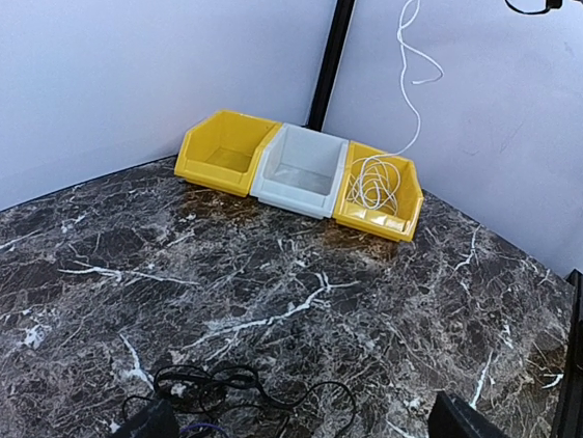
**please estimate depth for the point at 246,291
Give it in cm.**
39.0 cm

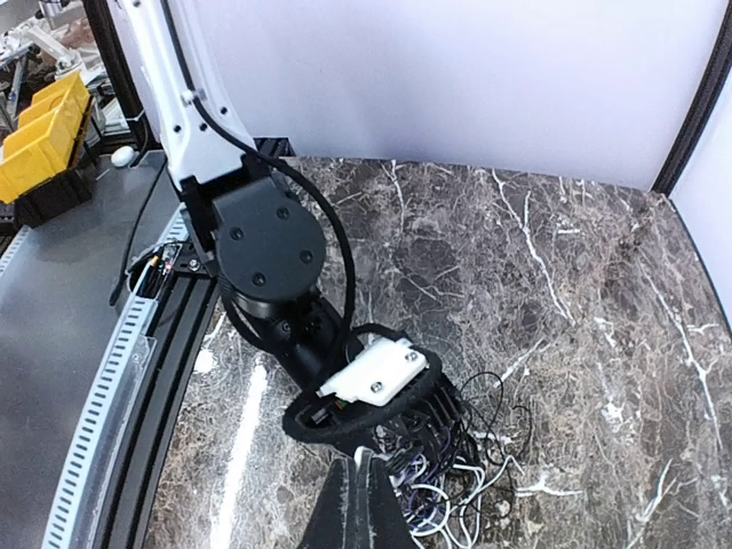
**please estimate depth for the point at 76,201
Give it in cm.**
57.4 cm

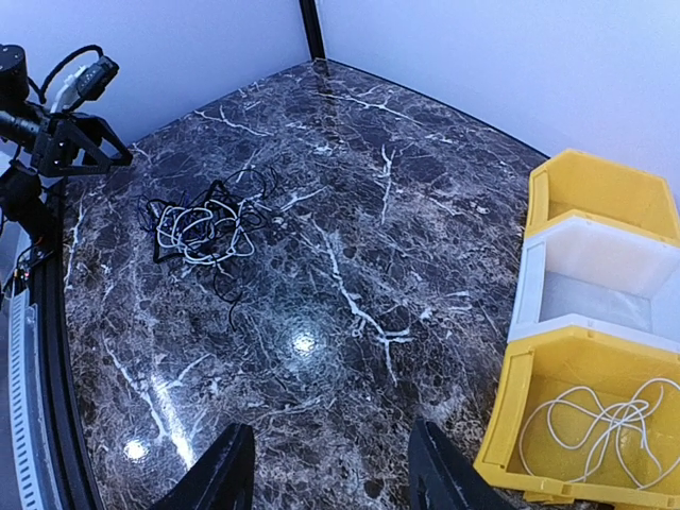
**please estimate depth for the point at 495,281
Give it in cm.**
35.2 cm

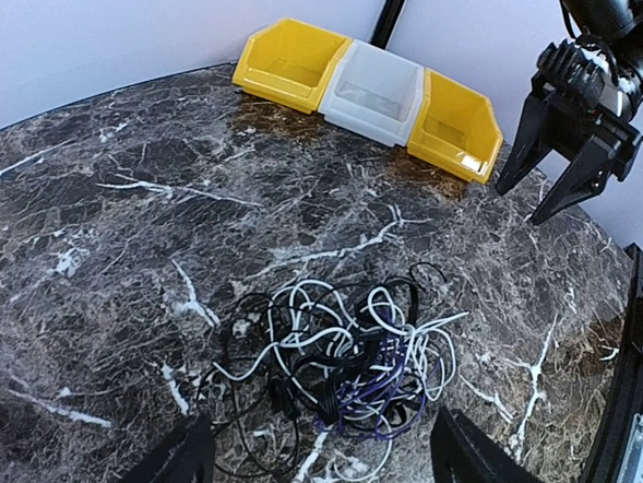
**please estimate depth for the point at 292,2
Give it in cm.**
56.4 cm

